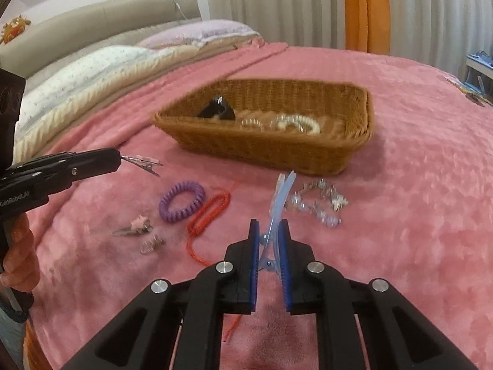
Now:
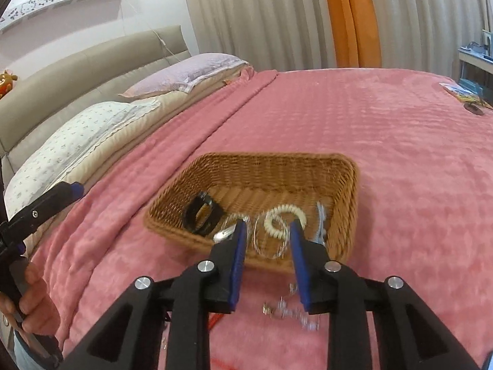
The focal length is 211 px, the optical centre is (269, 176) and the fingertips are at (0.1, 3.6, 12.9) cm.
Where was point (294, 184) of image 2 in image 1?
[306, 107]
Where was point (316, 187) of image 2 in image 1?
[328, 110]
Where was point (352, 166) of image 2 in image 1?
[366, 91]
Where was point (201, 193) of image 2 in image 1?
[216, 98]
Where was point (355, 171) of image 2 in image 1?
[369, 95]
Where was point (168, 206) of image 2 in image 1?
[178, 113]
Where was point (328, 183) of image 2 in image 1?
[340, 108]
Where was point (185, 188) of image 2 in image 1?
[196, 103]
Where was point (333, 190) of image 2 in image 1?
[344, 114]
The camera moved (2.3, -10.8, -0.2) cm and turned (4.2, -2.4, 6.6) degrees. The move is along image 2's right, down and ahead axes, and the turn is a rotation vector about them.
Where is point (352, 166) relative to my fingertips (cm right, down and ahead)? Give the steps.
In image 1: (366, 91)
Lens distortion: too large to triangulate
Depth ~ 26.9 cm
Right of the camera ~ 11.3 cm
Down from the camera ~ -1.5 cm
Offset = (right, down, depth) - fingertips = (11.3, -1.5, 26.9) - (0.1, 3.6, 12.9) = (11.2, -5.1, 14.0) cm
Would closing now pinch that exact spot? no
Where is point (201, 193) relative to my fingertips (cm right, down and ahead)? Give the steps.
In image 1: (216, 98)
Lens distortion: too large to triangulate
Depth ~ 29.0 cm
Right of the camera ~ -9.8 cm
Down from the camera ~ 2.4 cm
Offset = (right, down, depth) - fingertips = (-9.8, 2.4, 29.0) - (0.1, 3.6, 12.9) = (-9.9, -1.2, 16.1) cm
Would closing now pinch that exact spot? no
